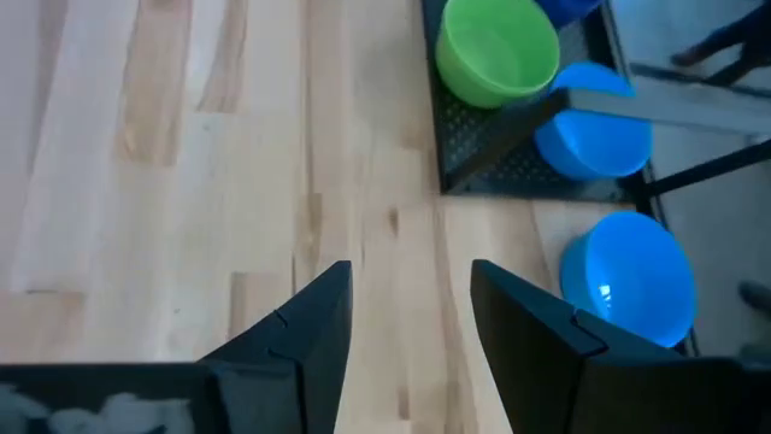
Query: Turned upside down by a half turn, would the image show the bright blue bowl at (628, 282) in its left half?
A. yes
B. no
Result: A
Query: Gust hitting the bright blue bowl at (628, 282) on its centre-facing side: would it move left or right in the photo?
A. left
B. right
Result: B
Query: Turning the image 90 degrees counterclockwise, in which half would the blue mini bowl at (593, 145) land, top or bottom?
A. bottom
B. top
Result: B
